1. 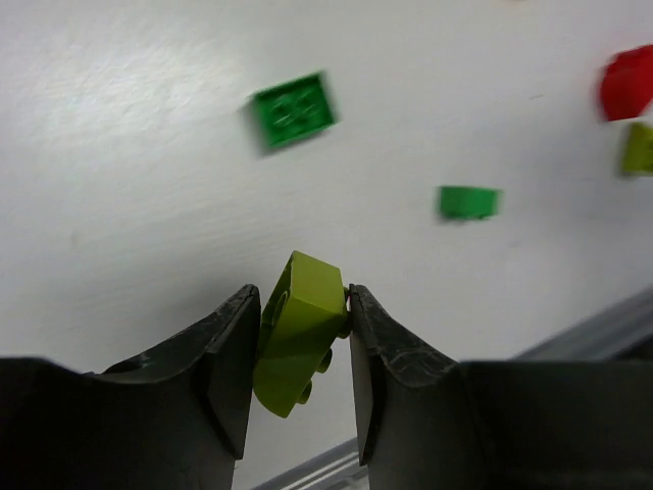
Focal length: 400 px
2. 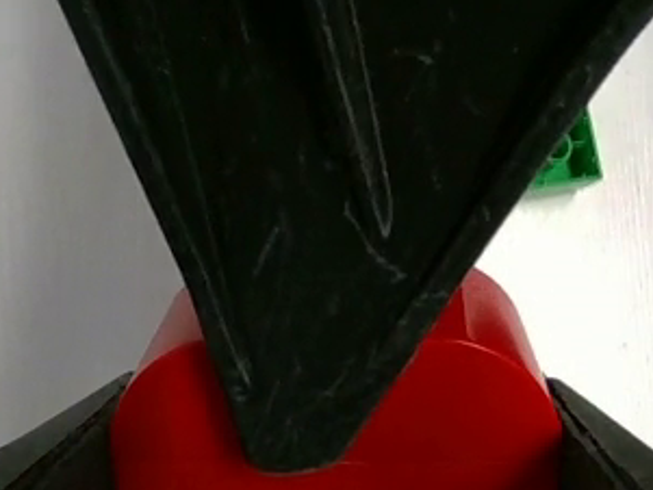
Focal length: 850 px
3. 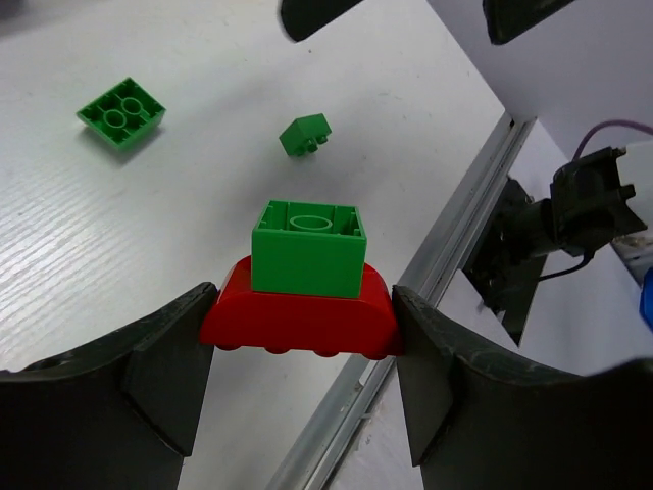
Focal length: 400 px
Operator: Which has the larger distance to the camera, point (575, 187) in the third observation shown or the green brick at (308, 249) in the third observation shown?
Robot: Point (575, 187) in the third observation shown.
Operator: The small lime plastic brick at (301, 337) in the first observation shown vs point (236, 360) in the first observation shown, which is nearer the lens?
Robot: Point (236, 360) in the first observation shown.
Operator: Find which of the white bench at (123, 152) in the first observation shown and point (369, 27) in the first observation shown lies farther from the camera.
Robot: Point (369, 27) in the first observation shown.
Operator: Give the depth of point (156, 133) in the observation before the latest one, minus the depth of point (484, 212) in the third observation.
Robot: -15.8 in.
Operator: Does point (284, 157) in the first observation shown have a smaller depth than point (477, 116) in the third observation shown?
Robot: Yes.
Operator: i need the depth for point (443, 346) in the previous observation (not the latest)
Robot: 4.4 in.
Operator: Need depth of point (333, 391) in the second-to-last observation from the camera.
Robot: 4.0 in.
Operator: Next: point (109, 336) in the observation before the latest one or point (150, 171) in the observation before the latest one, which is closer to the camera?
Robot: Point (150, 171) in the observation before the latest one.
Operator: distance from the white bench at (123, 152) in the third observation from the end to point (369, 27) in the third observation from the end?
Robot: 6.9 in.
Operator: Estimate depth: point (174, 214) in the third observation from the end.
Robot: 9.4 in.
